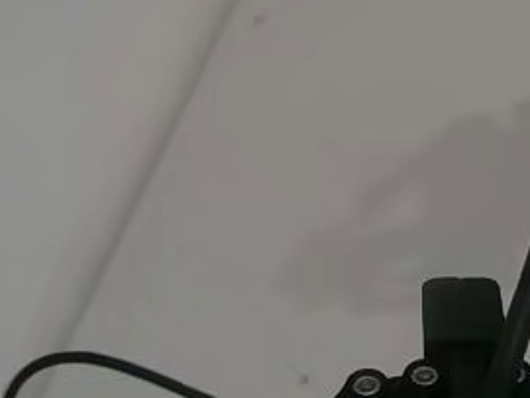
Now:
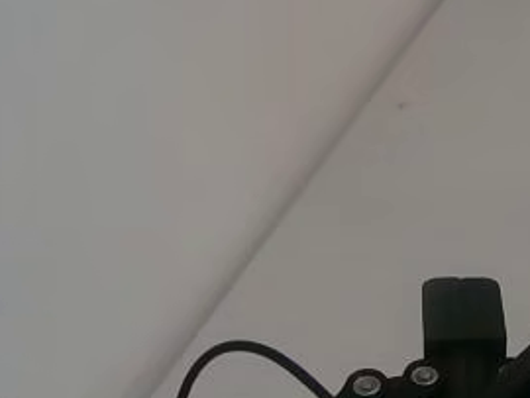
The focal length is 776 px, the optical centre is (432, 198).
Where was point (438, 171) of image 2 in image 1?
[299, 85]
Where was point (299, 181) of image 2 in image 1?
[161, 128]
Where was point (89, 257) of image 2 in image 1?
out of view
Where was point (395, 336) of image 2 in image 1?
[265, 281]
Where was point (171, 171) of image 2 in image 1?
out of view
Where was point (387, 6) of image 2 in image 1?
out of view
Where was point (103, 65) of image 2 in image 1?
out of view
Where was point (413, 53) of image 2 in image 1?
out of view
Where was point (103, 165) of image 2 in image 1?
out of view
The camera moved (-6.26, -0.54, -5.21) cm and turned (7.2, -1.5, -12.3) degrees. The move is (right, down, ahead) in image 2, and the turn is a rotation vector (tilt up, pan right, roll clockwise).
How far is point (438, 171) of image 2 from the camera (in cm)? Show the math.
Same point in image 1: (299, 85)
Lens distortion: small
Corrected for the turn = (299, 85) rotated by (-7.2, 1.5, 12.3) degrees = (338, 160)
Disparity in x = 338 - 438 = -100 px
Pixels from centre = 338 - 432 = -94 px
Depth = (focal length * move right - pixels from centre * move ahead) / disparity = (776 * (-6.26) - (-94) * (-5.21)) / (-100) = (-4857.76 - 489.74) / (-100) = -5347.5 / (-100) = 53.5 cm
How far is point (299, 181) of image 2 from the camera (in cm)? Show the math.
Same point in image 1: (161, 128)
Lens distortion: small
Corrected for the turn = (161, 128) rotated by (-7.2, 1.5, 12.3) degrees = (196, 172)
Disparity in x = 196 - 299 = -103 px
Pixels from centre = 196 - 432 = -236 px
Depth = (focal length * move right - pixels from centre * move ahead) / disparity = (776 * (-6.26) - (-236) * (-5.21)) / (-103) = (-4857.76 - 1229.56) / (-103) = -6087.32 / (-103) = 59.1 cm
